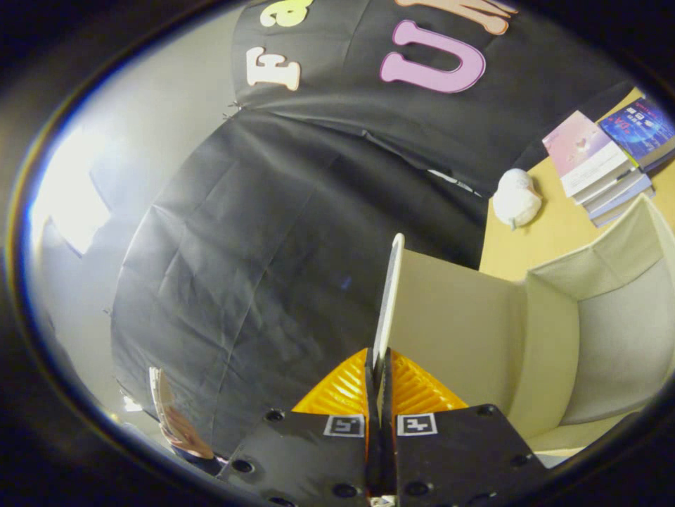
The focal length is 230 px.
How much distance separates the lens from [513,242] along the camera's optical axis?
486 millimetres

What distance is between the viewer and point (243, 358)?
675mm

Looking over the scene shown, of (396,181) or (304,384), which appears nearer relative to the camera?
(304,384)

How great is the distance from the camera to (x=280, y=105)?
86.0cm

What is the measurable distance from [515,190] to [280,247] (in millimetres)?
715

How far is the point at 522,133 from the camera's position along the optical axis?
1.522 feet

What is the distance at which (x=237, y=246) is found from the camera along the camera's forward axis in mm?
778

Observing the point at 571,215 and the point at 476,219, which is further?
the point at 476,219

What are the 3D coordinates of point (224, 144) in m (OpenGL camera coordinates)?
(-0.588, 0.612, -0.922)

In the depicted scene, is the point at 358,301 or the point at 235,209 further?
the point at 235,209

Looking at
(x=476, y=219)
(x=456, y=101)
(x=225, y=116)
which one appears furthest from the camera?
(x=225, y=116)

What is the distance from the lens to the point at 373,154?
0.831 meters

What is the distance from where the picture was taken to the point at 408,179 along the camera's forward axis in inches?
31.50

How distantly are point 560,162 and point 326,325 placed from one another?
0.792m

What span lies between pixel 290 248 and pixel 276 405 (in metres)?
0.634

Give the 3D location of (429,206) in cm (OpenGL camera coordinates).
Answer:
(32.4, 19.8, -77.0)

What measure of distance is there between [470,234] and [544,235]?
1.209ft

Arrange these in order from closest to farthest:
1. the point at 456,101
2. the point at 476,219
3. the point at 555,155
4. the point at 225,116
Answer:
the point at 555,155
the point at 456,101
the point at 476,219
the point at 225,116

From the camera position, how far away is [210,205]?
83.4cm

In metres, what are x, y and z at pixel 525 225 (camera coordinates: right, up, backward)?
(0.479, 0.091, -0.449)

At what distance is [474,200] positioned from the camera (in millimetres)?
769

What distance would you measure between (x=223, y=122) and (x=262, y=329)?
1.256 metres

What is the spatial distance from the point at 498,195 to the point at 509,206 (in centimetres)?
8.0
